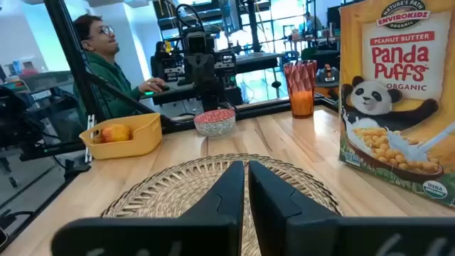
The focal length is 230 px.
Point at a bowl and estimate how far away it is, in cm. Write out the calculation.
Location: (214, 123)
Opposite edges: (195, 127), (234, 119)
Size in the image = √((234 - 195)² + (127 - 119)²) = 40 px
True size ≈ 10.7 cm
Depth = focal length · true size / size in the image = 230 · 10.7 / 40 = 61.5 cm
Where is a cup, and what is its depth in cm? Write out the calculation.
Location: (299, 70)
Opposite edges: (300, 61), (300, 118)
Size in the image = 118 - 61 = 57 px
True size ≈ 16.1 cm
Depth = focal length · true size / size in the image = 230 · 16.1 / 57 = 65.0 cm
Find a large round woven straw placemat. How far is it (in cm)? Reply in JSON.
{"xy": [160, 198], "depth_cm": 39.0}
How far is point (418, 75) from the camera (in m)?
0.289
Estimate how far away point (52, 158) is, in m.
0.743
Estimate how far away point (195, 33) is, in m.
0.561
